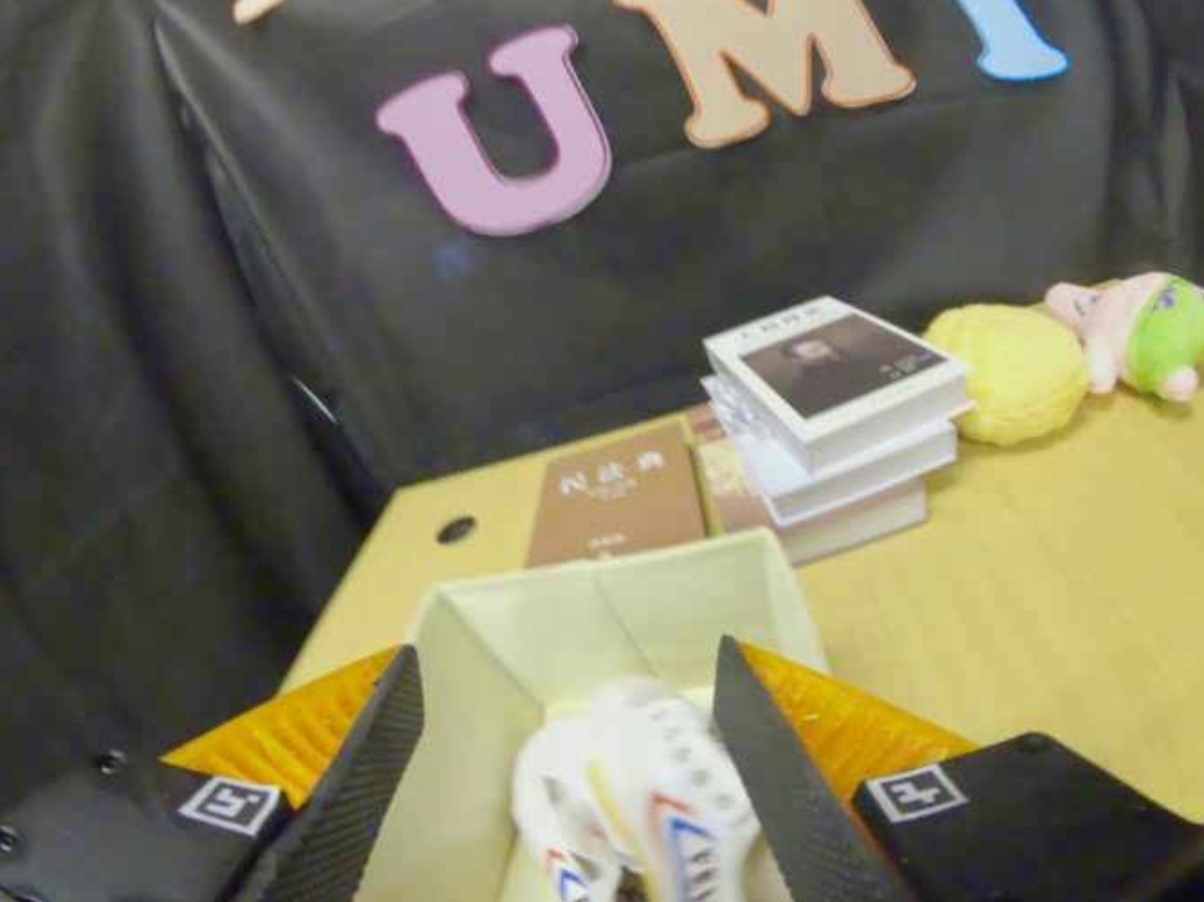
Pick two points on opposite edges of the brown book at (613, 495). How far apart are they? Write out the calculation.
Actual span ≈ 15.5 cm
Opposite edges: (537, 511), (696, 479)
Apparent span = √((696 - 537)² + (511 - 479)²) = 162 px
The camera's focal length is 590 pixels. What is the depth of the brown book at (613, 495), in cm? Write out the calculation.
Distance = focal length · actual span / apparent span = 590 · 15.5 / 162 = 56.5 cm
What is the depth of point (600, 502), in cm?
54.7
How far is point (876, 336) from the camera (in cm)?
50.7
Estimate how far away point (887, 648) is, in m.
0.324
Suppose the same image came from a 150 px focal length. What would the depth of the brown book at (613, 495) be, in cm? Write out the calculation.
Distance = focal length · actual span / apparent span = 150 · 15.5 / 162 = 14.4 cm
